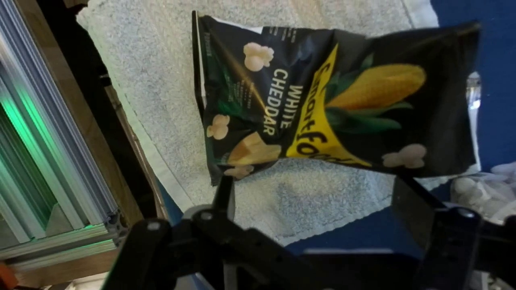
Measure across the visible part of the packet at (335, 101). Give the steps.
True size: about 15.4 cm
Endpoints: (195, 97), (467, 105)
Size in pixels = sqrt((467 - 195)^2 + (105 - 97)^2) = 272 px
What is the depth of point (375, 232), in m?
0.242
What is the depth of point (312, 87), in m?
0.172
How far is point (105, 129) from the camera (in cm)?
37.1
